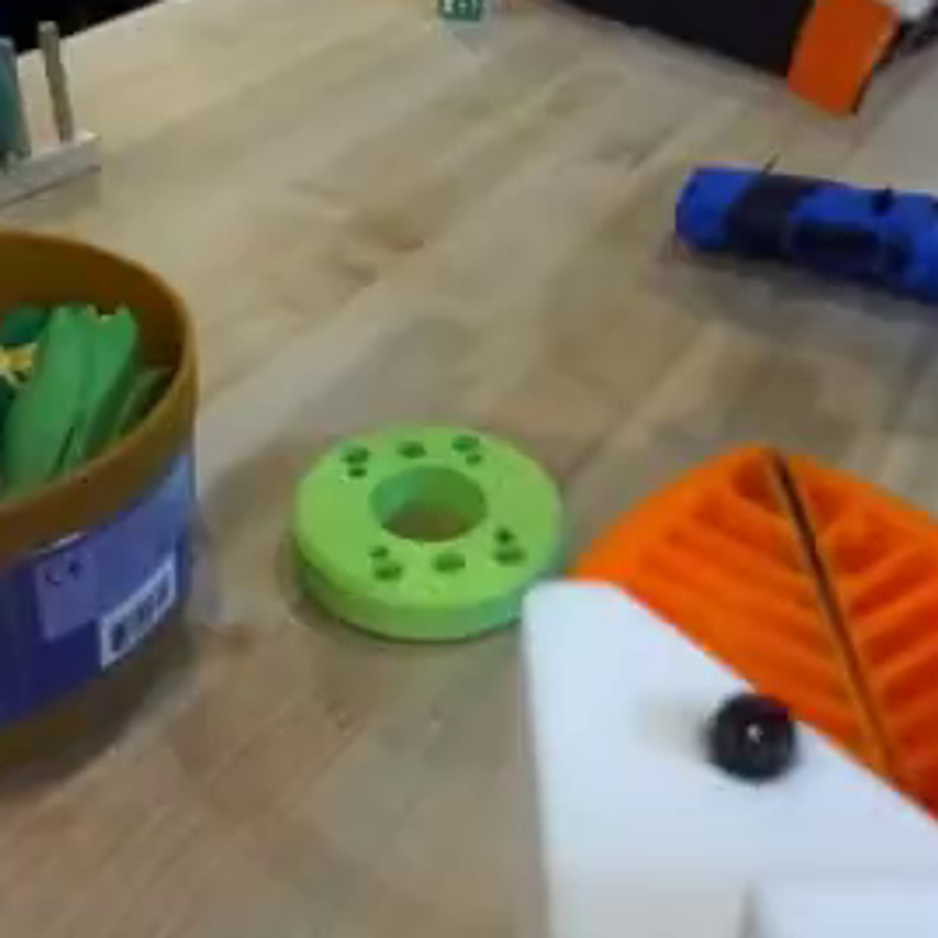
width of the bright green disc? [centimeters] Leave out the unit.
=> 8.4
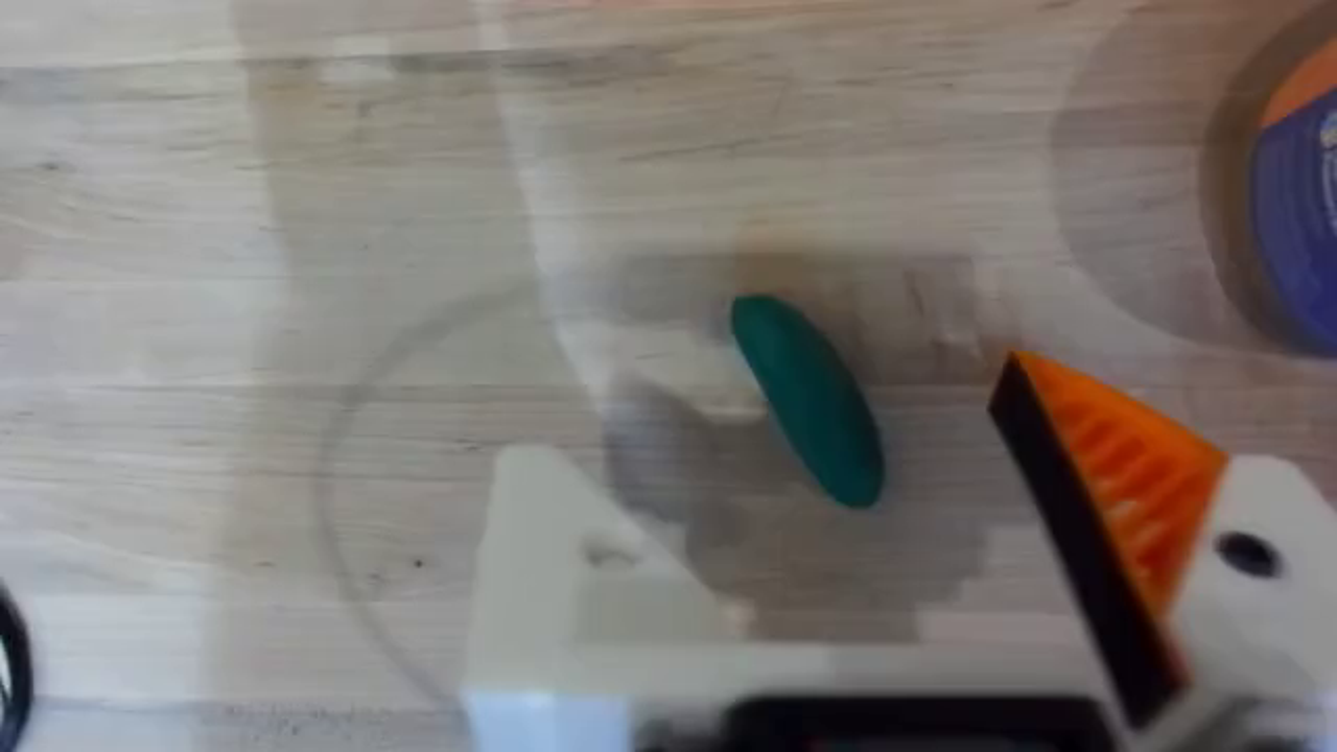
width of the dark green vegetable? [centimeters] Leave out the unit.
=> 3.3
